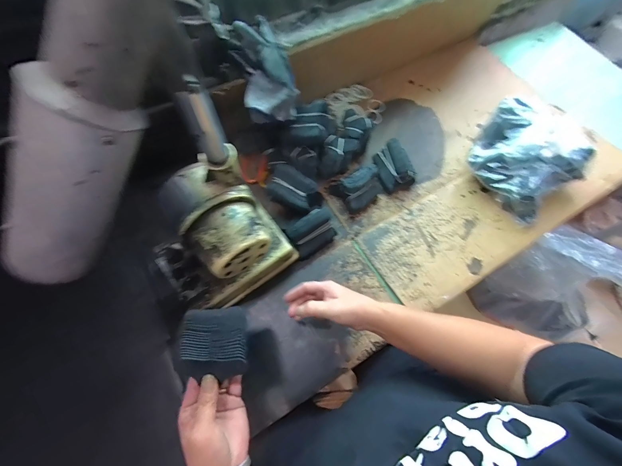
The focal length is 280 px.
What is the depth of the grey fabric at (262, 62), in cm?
49.7
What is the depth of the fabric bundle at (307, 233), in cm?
54.2
